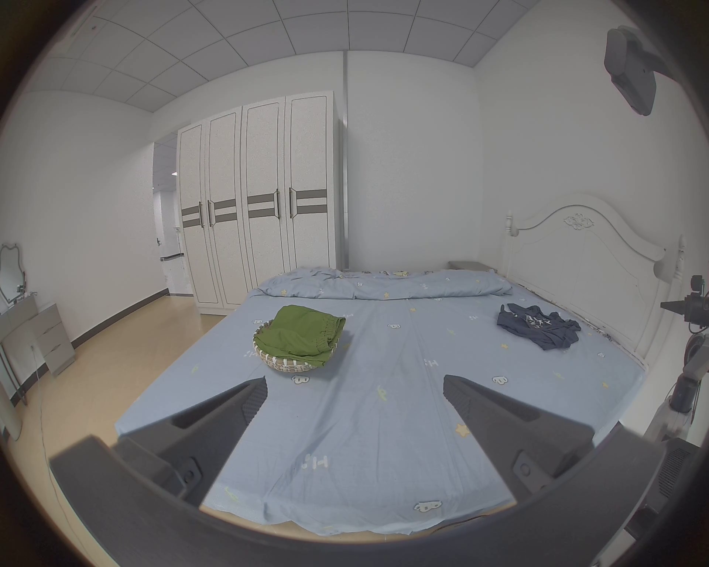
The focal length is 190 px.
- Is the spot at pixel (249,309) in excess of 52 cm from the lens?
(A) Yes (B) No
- A
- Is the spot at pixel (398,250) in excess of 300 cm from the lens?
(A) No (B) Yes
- A
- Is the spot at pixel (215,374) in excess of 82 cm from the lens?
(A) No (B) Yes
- A
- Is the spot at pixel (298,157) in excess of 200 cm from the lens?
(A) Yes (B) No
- B
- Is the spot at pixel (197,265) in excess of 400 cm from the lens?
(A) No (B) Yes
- A
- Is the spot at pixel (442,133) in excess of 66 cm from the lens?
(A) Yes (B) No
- A
